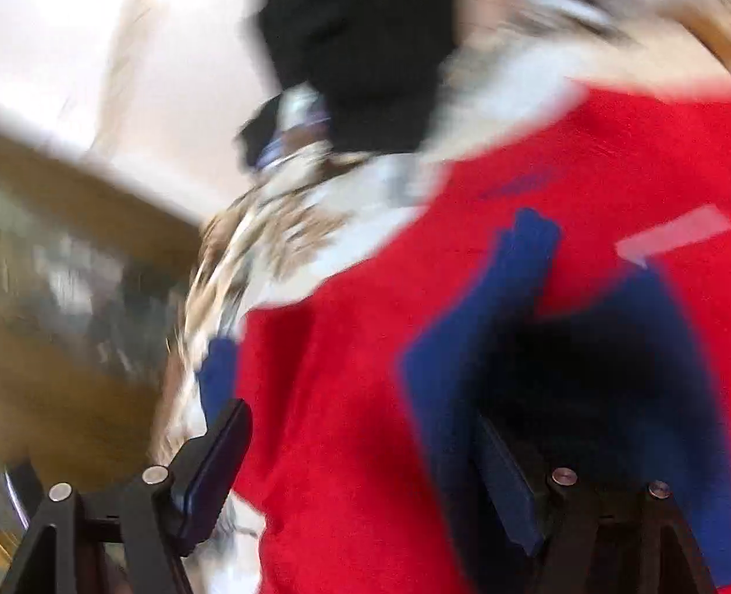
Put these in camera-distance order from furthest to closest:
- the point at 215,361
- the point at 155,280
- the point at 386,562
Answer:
the point at 155,280, the point at 215,361, the point at 386,562

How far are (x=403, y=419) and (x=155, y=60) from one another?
1.00m

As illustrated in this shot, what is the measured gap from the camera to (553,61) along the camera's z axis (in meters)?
0.20

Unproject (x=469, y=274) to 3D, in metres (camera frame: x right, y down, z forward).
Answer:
(0.055, -0.012, 0.184)

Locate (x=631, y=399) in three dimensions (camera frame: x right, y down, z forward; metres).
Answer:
(0.095, 0.036, 0.098)

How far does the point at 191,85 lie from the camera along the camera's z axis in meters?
0.74

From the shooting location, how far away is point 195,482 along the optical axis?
0.231 feet

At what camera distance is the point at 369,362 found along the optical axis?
0.21m

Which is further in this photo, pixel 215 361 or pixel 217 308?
pixel 217 308

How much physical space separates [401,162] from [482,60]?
0.453ft

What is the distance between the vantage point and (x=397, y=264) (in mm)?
235

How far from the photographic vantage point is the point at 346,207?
354 millimetres

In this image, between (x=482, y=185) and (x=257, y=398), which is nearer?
(x=482, y=185)

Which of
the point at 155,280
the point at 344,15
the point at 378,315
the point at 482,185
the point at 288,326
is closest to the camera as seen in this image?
the point at 482,185

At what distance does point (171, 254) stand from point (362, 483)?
1.14 meters

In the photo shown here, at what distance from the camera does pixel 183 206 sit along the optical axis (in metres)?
1.12

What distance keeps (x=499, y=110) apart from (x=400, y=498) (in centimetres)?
26.8

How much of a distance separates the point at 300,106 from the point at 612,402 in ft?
1.89

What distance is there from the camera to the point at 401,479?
15.7cm

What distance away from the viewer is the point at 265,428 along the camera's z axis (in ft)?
0.77

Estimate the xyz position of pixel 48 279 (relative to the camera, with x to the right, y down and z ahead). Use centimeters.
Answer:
(-94.7, -6.0, 75.5)

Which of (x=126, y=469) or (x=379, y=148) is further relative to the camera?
(x=126, y=469)

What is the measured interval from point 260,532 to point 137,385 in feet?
2.95
